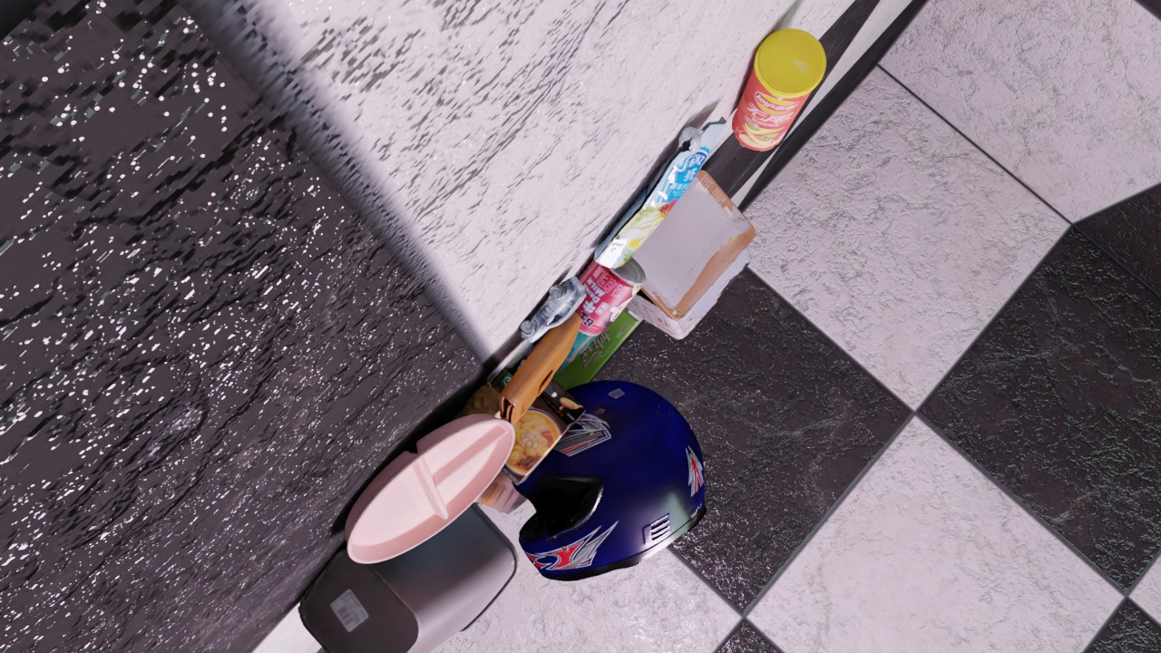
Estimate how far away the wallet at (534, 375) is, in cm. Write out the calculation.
Edge pixels: (578, 313), (503, 419)
True size across the line of sight ≈ 15.2 cm
Size in the image = √((578 − 503)² + (419 − 313)²) = 130 px
Focal length ≈ 830 px
Depth = focal length × true size / size in the image = 830 × 15.2 / 130 = 97.0 cm
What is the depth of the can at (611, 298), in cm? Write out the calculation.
Edge pixels: (636, 262), (580, 332)
True size across the line of sight ≈ 10.7 cm
Size in the image = √((636 − 580)² + (332 − 262)²) = 90 px
Depth = focal length × true size / size in the image = 830 × 10.7 / 90 = 98.7 cm
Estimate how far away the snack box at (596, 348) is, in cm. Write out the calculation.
Edge pixels: (562, 387), (638, 318)
True size across the line of sight ≈ 16.8 cm
Size in the image = √((638 − 562)² + (387 − 318)²) = 103 px
Depth = focal length × true size / size in the image = 830 × 16.8 / 103 = 135.4 cm
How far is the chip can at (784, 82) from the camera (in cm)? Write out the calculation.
Edge pixels: (801, 29), (758, 151)
True size across the line of sight ≈ 14.6 cm
Size in the image = √((801 − 758)² + (151 − 29)²) = 129 px
Depth = focal length × true size / size in the image = 830 × 14.6 / 129 = 93.9 cm
